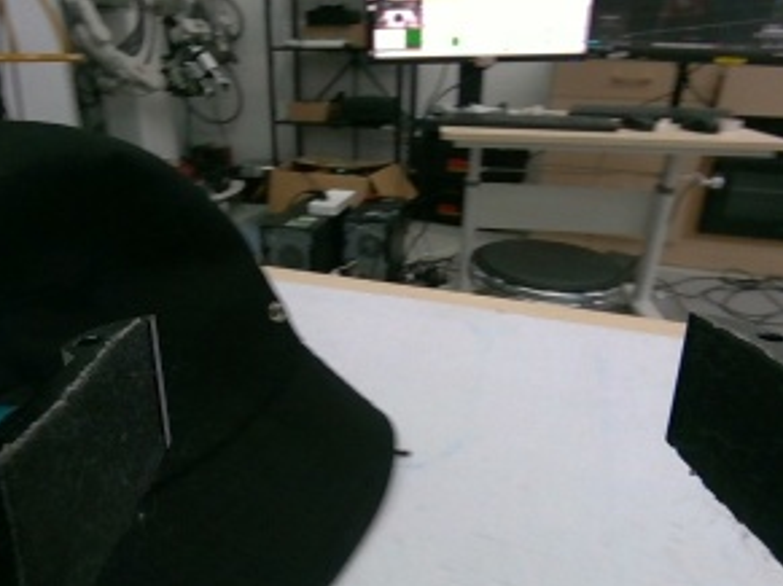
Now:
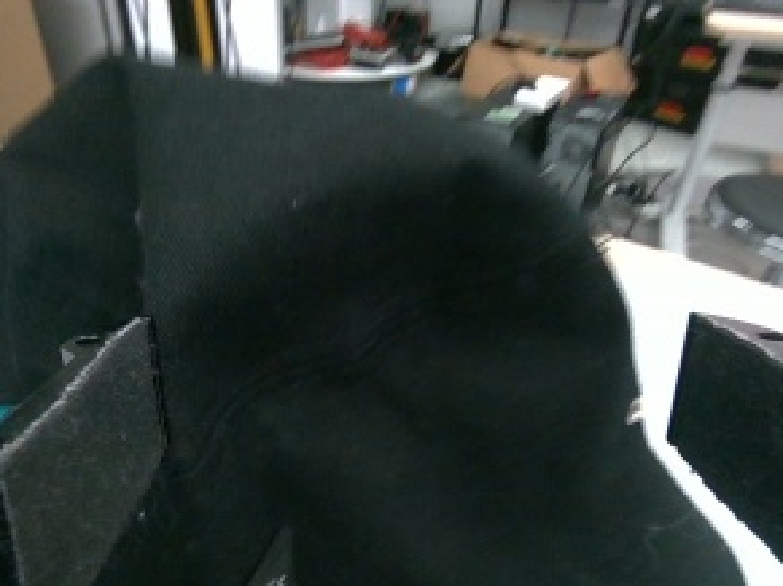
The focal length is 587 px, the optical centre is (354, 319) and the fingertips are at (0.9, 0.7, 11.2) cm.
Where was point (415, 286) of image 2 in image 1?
[104, 237]
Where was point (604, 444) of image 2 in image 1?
[257, 334]
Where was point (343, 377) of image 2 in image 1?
[66, 302]
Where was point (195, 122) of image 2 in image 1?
out of view
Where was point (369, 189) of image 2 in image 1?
[52, 165]
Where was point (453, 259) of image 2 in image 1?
[123, 216]
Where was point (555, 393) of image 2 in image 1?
[212, 300]
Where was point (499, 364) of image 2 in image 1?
[171, 285]
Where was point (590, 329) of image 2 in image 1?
[222, 255]
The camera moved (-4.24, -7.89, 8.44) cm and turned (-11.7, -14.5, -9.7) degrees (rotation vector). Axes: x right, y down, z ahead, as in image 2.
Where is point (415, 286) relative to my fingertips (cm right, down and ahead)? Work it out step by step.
In image 1: (104, 237)
Lens distortion: small
Without the rotation = (104, 237) rotated by (11.7, 14.5, 9.7) degrees = (283, 91)
Disparity in y = 91 − 286 = -195 px
Pixels from centre = 91 − 319 = -228 px
Depth = (focal length × move down − pixels from centre × move ahead) ÷ disparity = (587 × (-7.89) − (-228) × 8.44) ÷ (-195) = (-4631.43 − (-1924.32)) ÷ (-195) = -2707.11 ÷ (-195) = 13.9 cm
Right of the camera = (x − centre x) × depth ÷ focal length = (415 − 354) × 13.9 ÷ 587 = 1.4 cm
Down from the camera = (y − centre y) × depth ÷ focal length = (286 − 319) × 13.9 ÷ 587 = -0.8 cm
From the fingertips = (right, down, depth) − fingertips = (1.4, -0.8, 13.9) − (0.9, 0.7, 11.2) = (0.5, -1.5, 2.7) cm
If I closed now, would that point be between the fingertips? no
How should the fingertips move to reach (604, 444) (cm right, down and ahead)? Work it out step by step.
In image 1: (257, 334)
Lens distortion: small
Without the rotation = (257, 334) rotated by (11.7, 14.5, 9.7) degrees = (415, 209)
Disparity in y = 209 − 444 = -235 px
Pixels from centre = 209 − 319 = -110 px
Depth = (focal length × move down − pixels from centre × move ahead) ÷ disparity = (587 × (-7.89) − (-110) × 8.44) ÷ (-235) = (-4631.43 − (-928.4)) ÷ (-235) = -3703.03 ÷ (-235) = 15.8 cm
Right of the camera = (x − centre x) × depth ÷ focal length = (604 − 354) × 15.8 ÷ 587 = 6.7 cm
Down from the camera = (y − centre y) × depth ÷ focal length = (444 − 319) × 15.8 ÷ 587 = 3.4 cm
From the fingertips = (right, down, depth) − fingertips = (6.7, 3.4, 15.8) − (0.9, 0.7, 11.2) = (5.8, 2.7, 4.6) cm
If I closed now, would that point be between the fingertips? no
